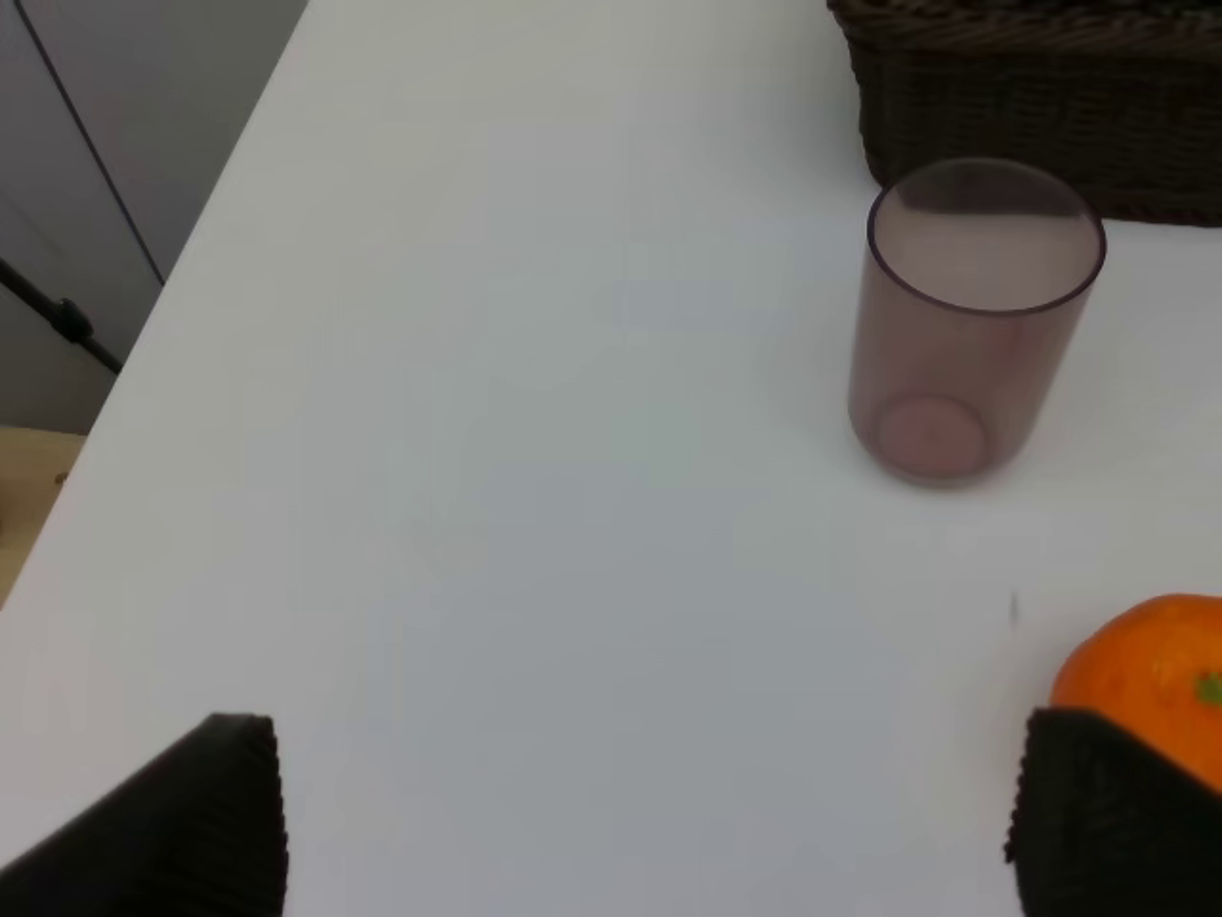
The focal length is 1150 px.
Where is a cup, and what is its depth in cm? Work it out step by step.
Pixel: (986, 253)
Edge pixels: (888, 466), (1018, 163)
Apparent size = sqrt((1018 - 888)^2 + (466 - 163)^2) = 330 px
True size ≈ 10.2 cm
Depth = focal length * true size / apparent size = 1150 * 10.2 / 330 = 35.5 cm
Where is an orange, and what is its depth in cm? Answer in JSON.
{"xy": [1148, 673], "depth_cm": 28.8}
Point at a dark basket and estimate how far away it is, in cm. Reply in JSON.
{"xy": [1089, 90], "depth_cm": 38.4}
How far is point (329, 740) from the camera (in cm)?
34.9
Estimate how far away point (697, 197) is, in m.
0.481
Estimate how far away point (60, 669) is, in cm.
36.2
